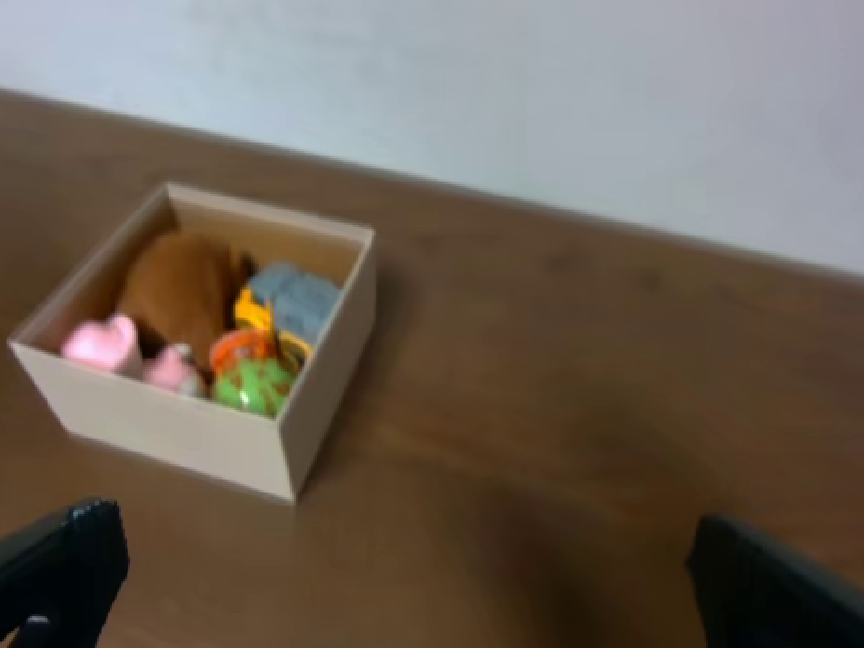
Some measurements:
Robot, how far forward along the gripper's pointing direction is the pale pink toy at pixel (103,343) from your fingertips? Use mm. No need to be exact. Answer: 298 mm
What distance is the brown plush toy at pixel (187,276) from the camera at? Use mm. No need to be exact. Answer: 458 mm
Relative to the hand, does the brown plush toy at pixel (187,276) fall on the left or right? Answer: Left
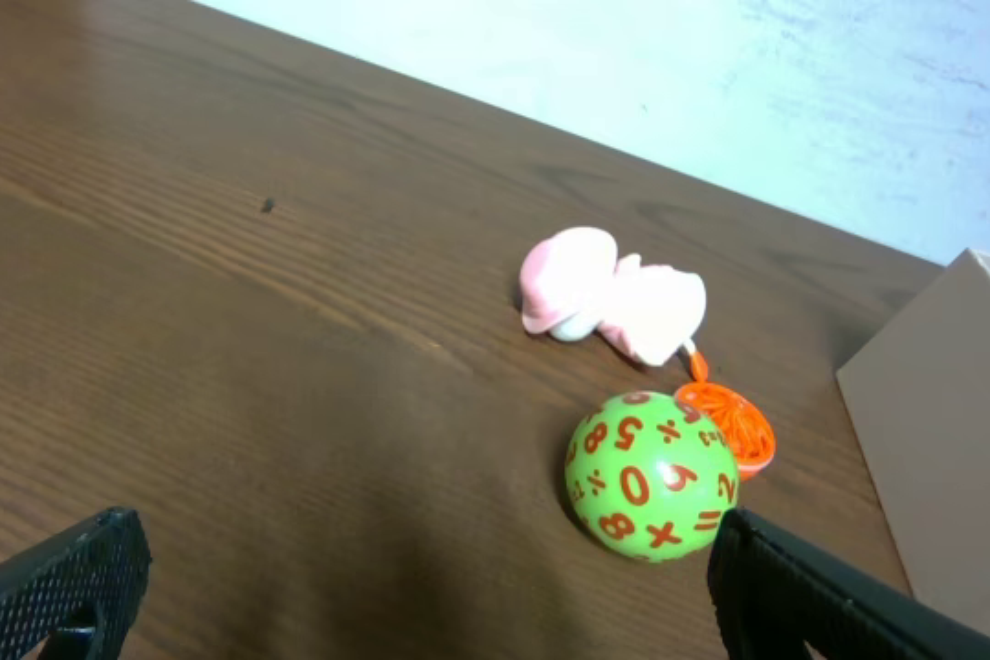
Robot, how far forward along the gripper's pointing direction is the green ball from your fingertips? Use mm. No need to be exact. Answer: 96 mm
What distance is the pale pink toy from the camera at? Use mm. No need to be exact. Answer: 312 mm
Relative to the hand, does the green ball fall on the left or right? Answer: Right
